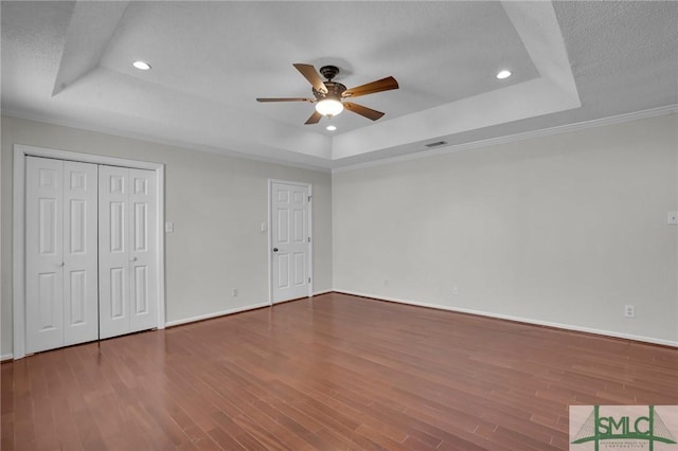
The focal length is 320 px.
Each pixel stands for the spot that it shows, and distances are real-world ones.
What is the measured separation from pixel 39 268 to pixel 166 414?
2448 millimetres

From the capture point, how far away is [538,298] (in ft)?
13.8

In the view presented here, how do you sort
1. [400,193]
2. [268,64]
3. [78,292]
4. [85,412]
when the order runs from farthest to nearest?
[400,193] > [78,292] > [268,64] > [85,412]

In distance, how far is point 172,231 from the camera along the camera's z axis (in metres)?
4.42

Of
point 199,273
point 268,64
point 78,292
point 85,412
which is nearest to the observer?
point 85,412

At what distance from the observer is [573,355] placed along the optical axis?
10.6 feet

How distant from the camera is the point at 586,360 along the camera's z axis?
122 inches

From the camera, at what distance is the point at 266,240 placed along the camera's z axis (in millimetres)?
5512

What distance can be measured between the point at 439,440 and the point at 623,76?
3148 millimetres

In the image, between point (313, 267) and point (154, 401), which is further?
point (313, 267)

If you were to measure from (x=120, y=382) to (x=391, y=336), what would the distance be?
276cm

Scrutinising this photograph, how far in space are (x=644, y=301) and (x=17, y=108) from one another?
270 inches

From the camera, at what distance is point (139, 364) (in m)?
3.15

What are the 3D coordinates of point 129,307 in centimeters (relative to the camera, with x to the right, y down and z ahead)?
(-263, 103, 407)

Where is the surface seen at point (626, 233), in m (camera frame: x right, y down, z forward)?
(3.24, 0.09, 3.65)

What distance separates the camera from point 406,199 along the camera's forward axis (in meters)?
5.54

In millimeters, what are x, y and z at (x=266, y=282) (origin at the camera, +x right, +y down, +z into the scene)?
(-1234, 964, 5504)

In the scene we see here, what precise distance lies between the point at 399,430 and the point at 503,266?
317 cm

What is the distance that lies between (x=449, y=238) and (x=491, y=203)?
796 mm

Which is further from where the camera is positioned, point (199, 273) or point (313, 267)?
point (313, 267)

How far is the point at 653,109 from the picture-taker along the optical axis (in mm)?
3447

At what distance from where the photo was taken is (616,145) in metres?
3.71

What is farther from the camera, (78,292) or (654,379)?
(78,292)
